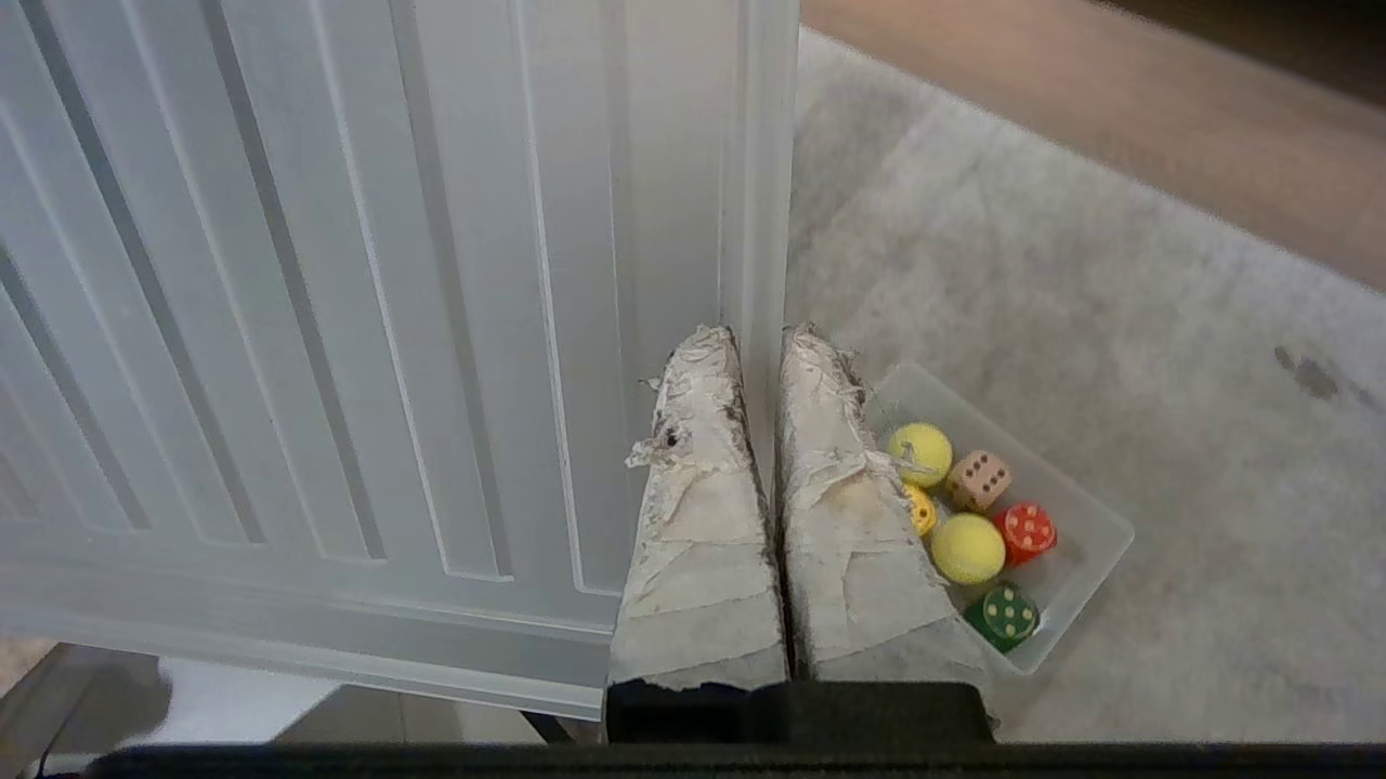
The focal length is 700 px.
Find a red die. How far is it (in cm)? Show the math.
Position in the image: (1022, 523)
Edge pixels: (1010, 508), (1035, 555)
Apparent size = sqrt((1035 - 1010)^2 + (555 - 508)^2) = 53 px
True size: about 4.6 cm
Distance from the camera = focal length * true size / apparent size = 700 * 4.6 / 53 = 60.8 cm
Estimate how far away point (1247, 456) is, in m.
0.720
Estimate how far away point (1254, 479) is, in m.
0.709
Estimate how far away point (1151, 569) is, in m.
0.676
